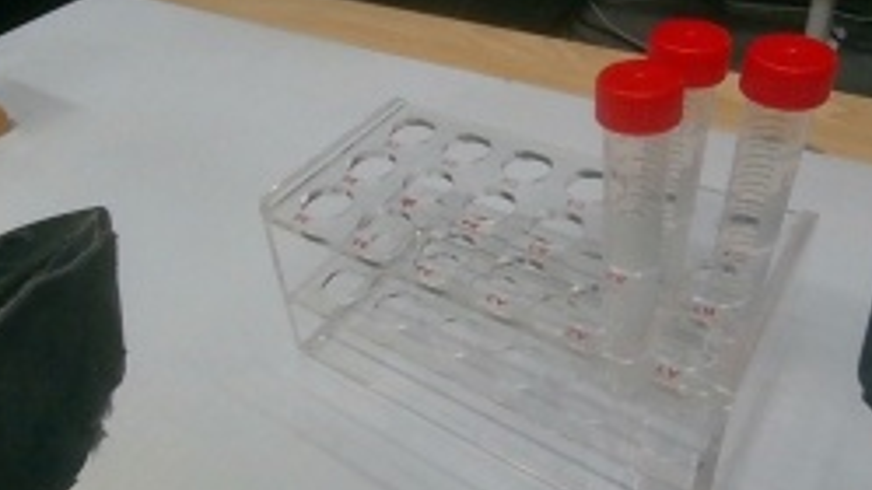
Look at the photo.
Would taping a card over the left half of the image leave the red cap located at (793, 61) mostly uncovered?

yes

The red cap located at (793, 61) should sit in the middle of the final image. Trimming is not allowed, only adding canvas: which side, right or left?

right

